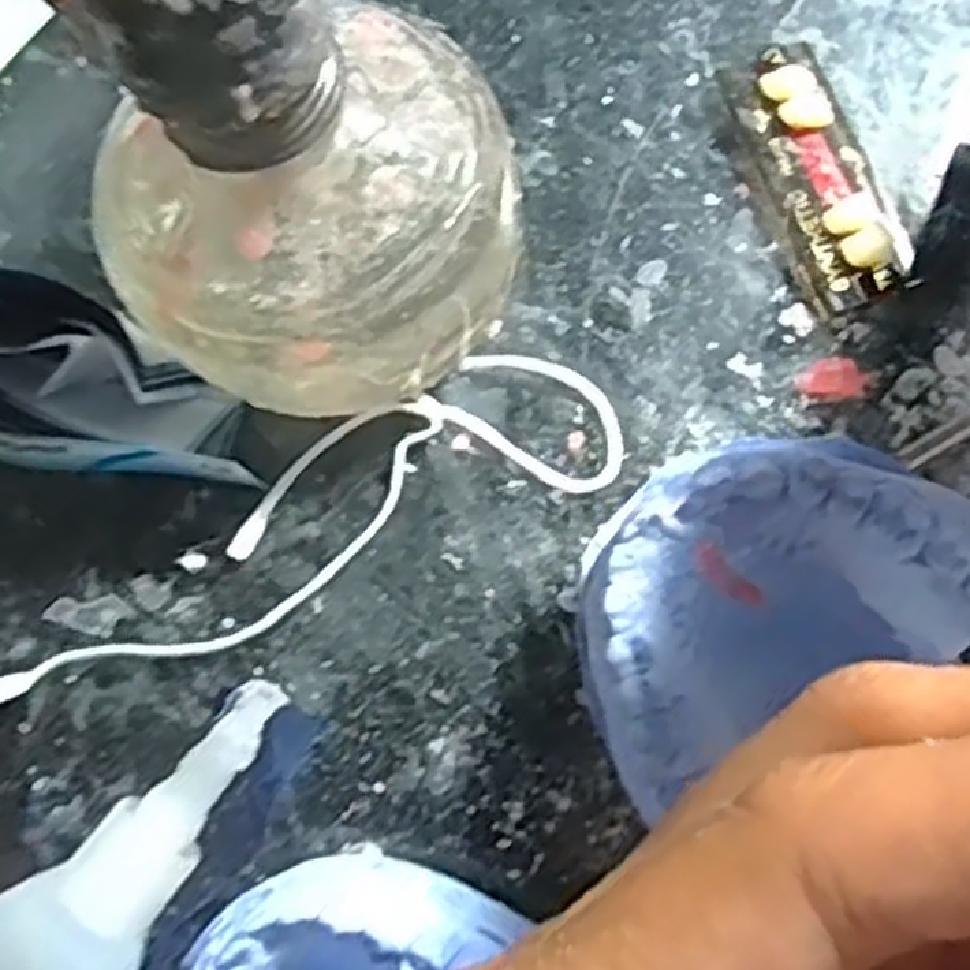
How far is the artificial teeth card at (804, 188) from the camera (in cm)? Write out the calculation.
Opposite edges: (751, 62), (877, 304)
Actual size: about 5.8 cm
Size in the image = sqrt((877 - 751)^2 + (304 - 62)^2) = 273 px
Focal length: about 1090 px
Depth = focal length * actual size / size in the image = 1090 * 5.8 / 273 = 23.2 cm
